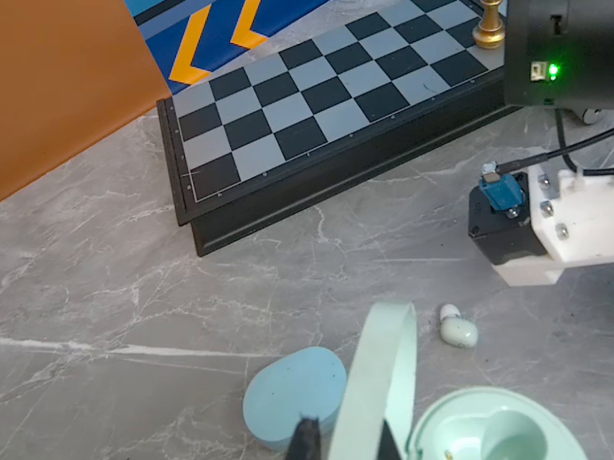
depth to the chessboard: 39.4 cm
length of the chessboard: 27.5 cm
